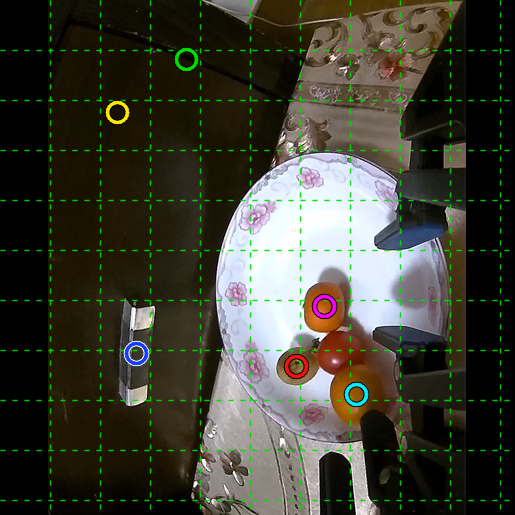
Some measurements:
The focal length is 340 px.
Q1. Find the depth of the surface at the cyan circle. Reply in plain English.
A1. As far as I can tell, the surface at the cyan circle is 6.3 in from the camera.

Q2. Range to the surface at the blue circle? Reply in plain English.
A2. The depth of the surface at the blue circle is 9.4 in.

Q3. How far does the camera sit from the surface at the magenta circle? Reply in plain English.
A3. From the viewpoint of this photo, the surface at the magenta circle is 7.7 in away.

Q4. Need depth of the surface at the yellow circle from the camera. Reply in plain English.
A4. The surface at the yellow circle lies at roughly 7.6 in from the camera.

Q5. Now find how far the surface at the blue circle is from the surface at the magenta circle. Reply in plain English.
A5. A straight line from the surface at the magenta circle to the surface at the blue circle would be 5.7 in long.

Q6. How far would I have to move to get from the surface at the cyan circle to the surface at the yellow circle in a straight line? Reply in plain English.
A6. The real-world distance between the surface at the cyan circle and the surface at the yellow circle is approximately 8.7 in.

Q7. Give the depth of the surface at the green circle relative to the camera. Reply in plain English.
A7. As far as I can tell, the surface at the green circle is 8.2 in from the camera.

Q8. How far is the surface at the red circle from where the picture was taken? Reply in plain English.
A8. Seen from the camera, the surface at the red circle lies at a depth of 8.3 in.

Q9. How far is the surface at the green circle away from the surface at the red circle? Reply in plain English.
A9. Between the surface at the green circle and the surface at the red circle, the distance is 8.9 in.

